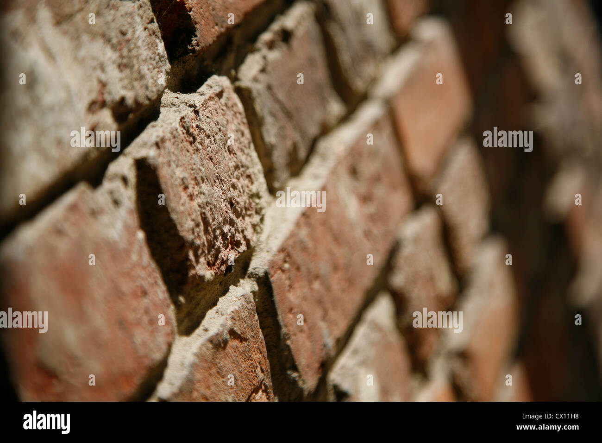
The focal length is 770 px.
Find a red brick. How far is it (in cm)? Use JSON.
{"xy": [335, 235], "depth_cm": 30.5}
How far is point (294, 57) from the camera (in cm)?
30.1
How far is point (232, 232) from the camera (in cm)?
26.2
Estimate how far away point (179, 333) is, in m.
0.241
